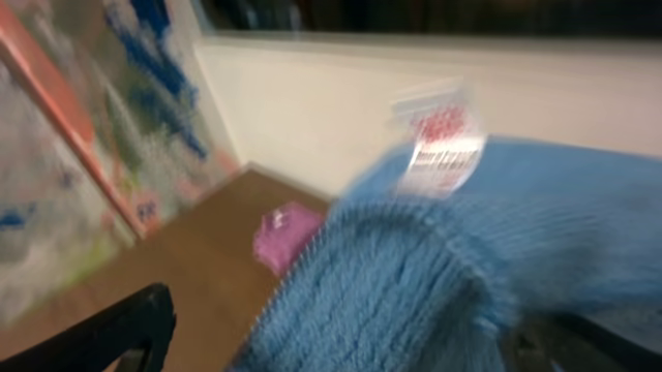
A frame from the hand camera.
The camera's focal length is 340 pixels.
Is the spot at (627, 94) or the spot at (191, 323) the nearer one? The spot at (627, 94)
Is the spot at (206, 328) or the spot at (131, 342) the nearer one? The spot at (131, 342)
Is the spot at (72, 65) or the spot at (582, 44) the nearer one? The spot at (582, 44)
Let me check the distance from the spot at (131, 342) to the spot at (206, 328). 63.1 centimeters
How far does the spot at (107, 78) lie from the point of view of this shot? 71.6 centimeters
Between the spot at (191, 323) and the spot at (627, 94), what's the distance? 73.6 centimeters
The spot at (107, 78) from the spot at (582, 44), distance? 83.2 centimeters
